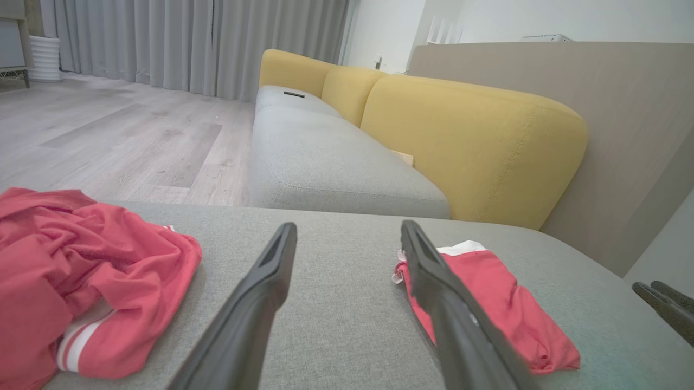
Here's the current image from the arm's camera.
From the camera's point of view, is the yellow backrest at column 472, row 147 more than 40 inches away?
No.
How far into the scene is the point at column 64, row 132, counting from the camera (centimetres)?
Roughly 133.7 centimetres.
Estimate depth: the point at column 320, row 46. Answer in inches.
That's 129.3 inches.
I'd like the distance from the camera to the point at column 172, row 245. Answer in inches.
9.8 inches.
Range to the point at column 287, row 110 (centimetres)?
Approximately 134.2 centimetres.
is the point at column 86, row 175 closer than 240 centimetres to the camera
Yes.
